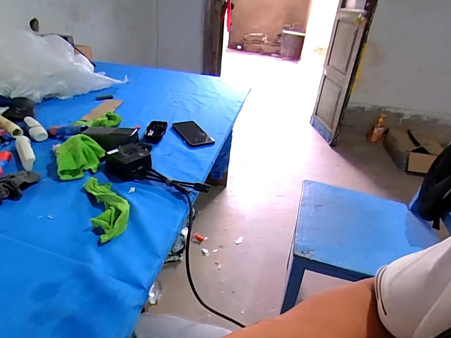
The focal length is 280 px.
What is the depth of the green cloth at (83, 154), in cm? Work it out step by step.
Edges: (55, 154), (105, 154)
Real size across the line of sight ≈ 11.3 cm
Size in pixels = 105 - 55 = 50 px
Distance = focal length × real size / size in pixels = 280 × 11.3 / 50 = 63.3 cm
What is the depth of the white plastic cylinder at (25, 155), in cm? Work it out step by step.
Edges: (19, 135), (31, 171)
Real size across the line of sight ≈ 8.8 cm
Size in pixels = √((31 - 19)² + (171 - 135)²) = 38 px
Distance = focal length × real size / size in pixels = 280 × 8.8 / 38 = 64.8 cm
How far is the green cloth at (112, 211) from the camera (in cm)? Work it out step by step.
Edges: (91, 176), (105, 243)
Real size across the line of sight ≈ 12.8 cm
Size in pixels = √((105 - 91)² + (243 - 176)²) = 68 px
Distance = focal length × real size / size in pixels = 280 × 12.8 / 68 = 52.7 cm
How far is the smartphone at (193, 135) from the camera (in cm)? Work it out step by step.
Edges: (172, 124), (214, 143)
Real size across the line of sight ≈ 14.1 cm
Size in pixels = √((214 - 172)² + (143 - 124)²) = 46 px
Distance = focal length × real size / size in pixels = 280 × 14.1 / 46 = 85.8 cm
